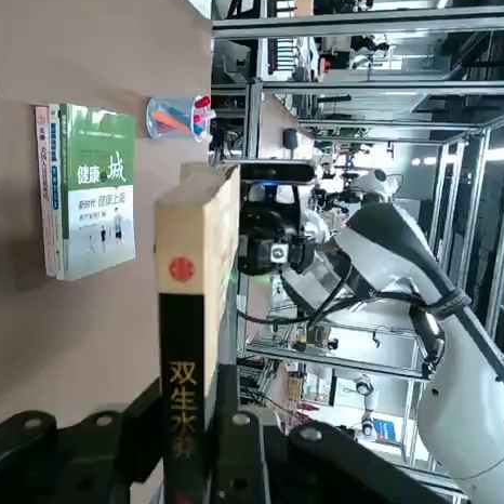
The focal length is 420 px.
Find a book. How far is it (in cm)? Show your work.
Pixel: (97, 136)
Edges: (95, 272), (97, 107)
Size in the image = √((97 − 95)² + (272 − 107)²) = 165 px
Real size ≈ 23.9 cm
Depth = focal length × real size / size in the image = 420 × 23.9 / 165 = 60.8 cm
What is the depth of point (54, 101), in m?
0.570
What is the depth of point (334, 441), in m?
0.100
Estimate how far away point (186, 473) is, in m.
0.109
